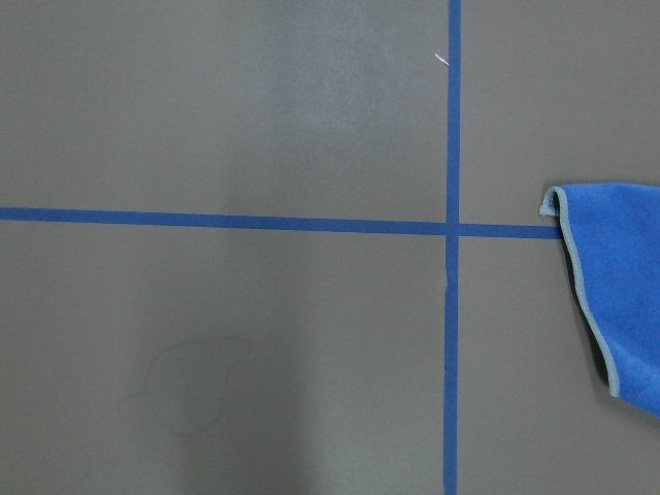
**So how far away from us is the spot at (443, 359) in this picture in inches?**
14.2

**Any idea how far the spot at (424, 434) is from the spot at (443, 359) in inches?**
2.3

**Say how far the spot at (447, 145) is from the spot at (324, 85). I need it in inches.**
4.3

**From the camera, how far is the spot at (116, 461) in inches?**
13.9

